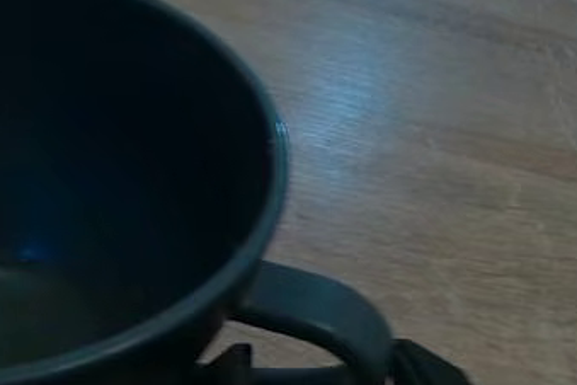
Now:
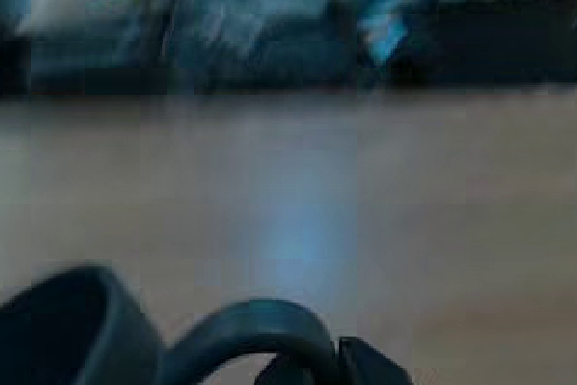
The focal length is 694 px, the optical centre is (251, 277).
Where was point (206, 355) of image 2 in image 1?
on the gripper
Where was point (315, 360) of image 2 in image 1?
on the gripper
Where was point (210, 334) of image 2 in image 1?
on the gripper
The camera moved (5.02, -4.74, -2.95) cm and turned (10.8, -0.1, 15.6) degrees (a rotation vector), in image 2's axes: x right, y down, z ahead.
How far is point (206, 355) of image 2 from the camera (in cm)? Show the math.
In image 1: it moves with the camera, so can't triangulate
Depth ~ 10.3 cm
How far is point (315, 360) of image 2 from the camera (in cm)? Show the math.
In image 1: it moves with the camera, so can't triangulate
Depth ~ 9.9 cm
